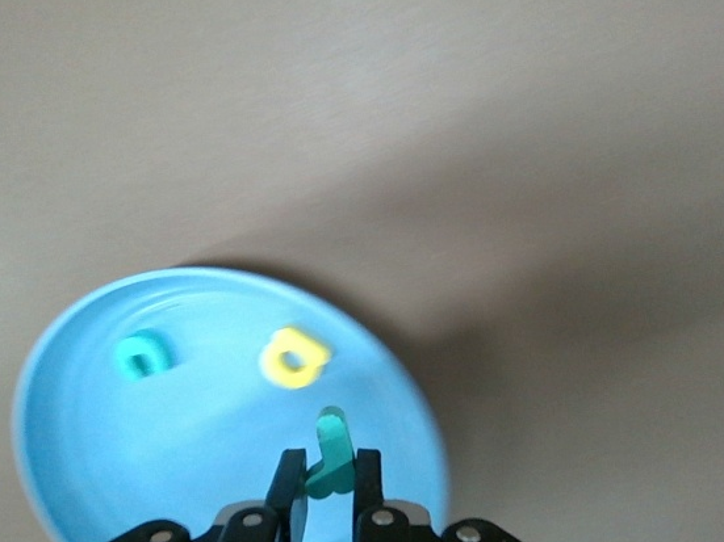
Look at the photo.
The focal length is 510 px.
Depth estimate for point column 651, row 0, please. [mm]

175

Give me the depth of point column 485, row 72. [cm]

19

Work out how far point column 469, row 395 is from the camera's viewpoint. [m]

0.22

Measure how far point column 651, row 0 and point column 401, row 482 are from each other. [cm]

21

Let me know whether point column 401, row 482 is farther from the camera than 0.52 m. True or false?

false

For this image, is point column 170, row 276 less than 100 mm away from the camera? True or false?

false

